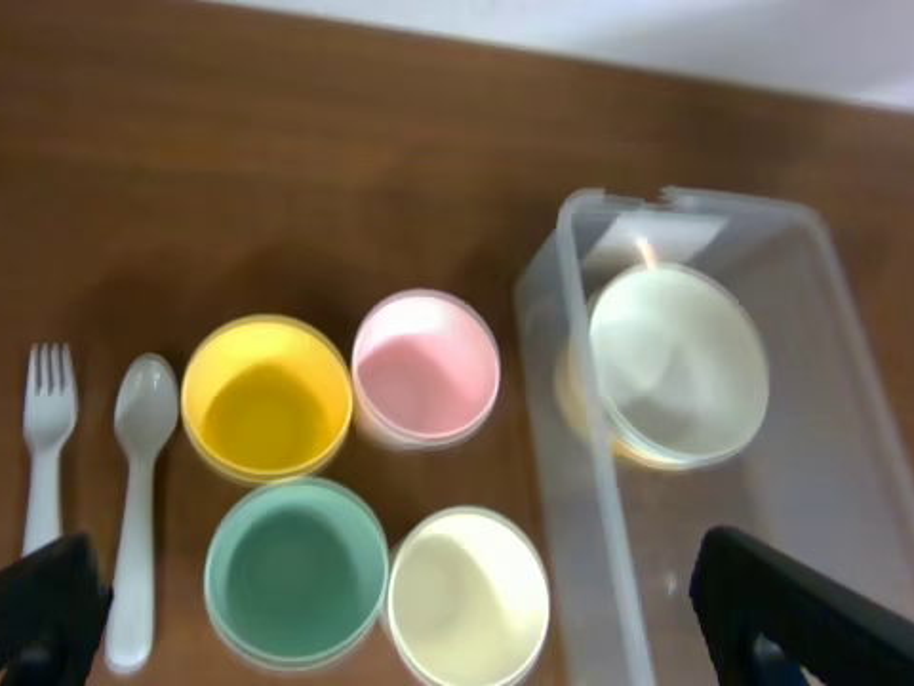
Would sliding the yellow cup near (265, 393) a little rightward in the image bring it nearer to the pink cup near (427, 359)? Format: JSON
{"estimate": "yes"}
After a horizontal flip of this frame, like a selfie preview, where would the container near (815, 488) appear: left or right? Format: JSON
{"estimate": "left"}
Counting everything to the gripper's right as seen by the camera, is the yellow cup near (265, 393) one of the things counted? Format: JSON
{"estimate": "no"}
